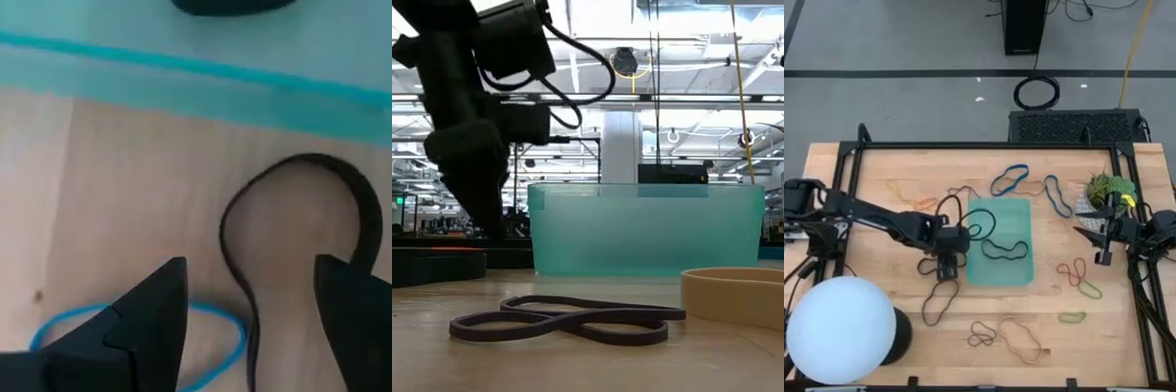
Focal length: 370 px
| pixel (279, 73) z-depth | 12.8 cm. |
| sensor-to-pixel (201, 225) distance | 13.1 cm. |
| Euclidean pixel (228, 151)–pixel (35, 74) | 7.4 cm. |
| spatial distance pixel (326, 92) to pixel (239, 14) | 4.0 cm. |
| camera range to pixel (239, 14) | 12.7 cm. |
